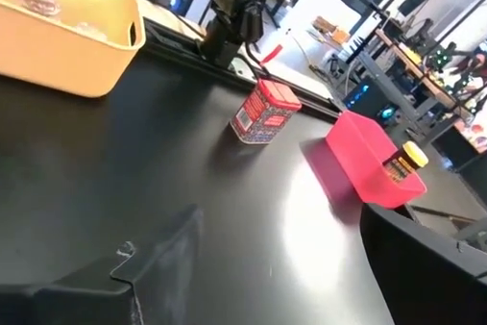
Pretend the robot grabs the yellow bin at (x=27, y=46) and brings it to the red blocky tin at (x=271, y=106). Does the gripper carry it left or right in the frame?
right
On the screen, which way vertically is the yellow bin at (x=27, y=46) from the red blocky tin at (x=271, y=106)? Up or down?
up
hey, quick one: if someone slid the red blocky tin at (x=271, y=106) over to the yellow bin at (x=27, y=46), would it be getting closer to the camera or farther from it?
closer
